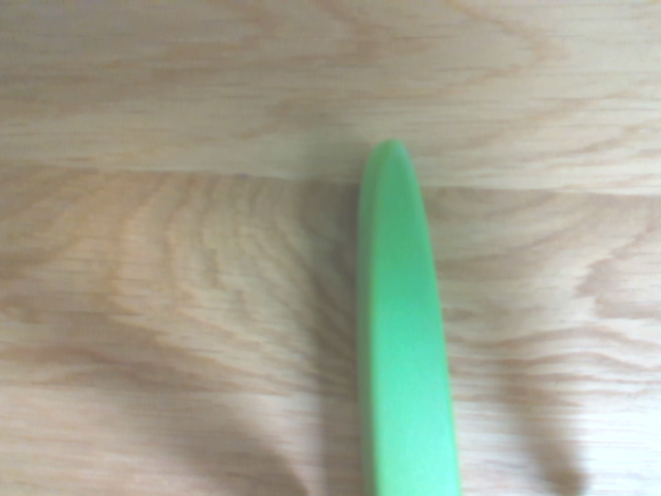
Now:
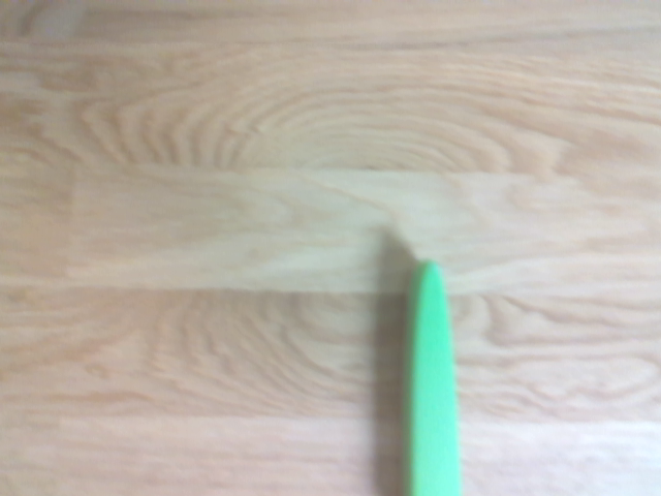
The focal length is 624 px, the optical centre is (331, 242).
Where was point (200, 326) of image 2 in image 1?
[192, 236]
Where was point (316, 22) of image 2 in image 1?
out of view
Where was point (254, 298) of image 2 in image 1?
[285, 191]
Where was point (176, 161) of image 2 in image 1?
out of view
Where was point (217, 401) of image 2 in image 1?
[221, 363]
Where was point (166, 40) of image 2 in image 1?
out of view
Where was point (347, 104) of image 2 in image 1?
out of view
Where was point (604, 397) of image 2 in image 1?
out of view
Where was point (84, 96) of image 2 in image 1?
out of view
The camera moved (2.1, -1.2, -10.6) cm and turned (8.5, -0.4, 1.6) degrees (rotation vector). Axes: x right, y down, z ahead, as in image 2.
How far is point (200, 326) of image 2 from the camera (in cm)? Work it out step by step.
In image 1: (192, 236)
Lens distortion: small
Without the rotation = (192, 236) rotated by (-8.5, 0.4, -1.6) degrees = (196, 333)
Disparity in y = 333 − 326 = 7 px, too small to triangulate
Estimated depth ≈ 24.6 cm
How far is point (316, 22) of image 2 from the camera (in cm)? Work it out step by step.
In image 1: out of view, so can't triangulate
Estimated depth ≈ 25.5 cm
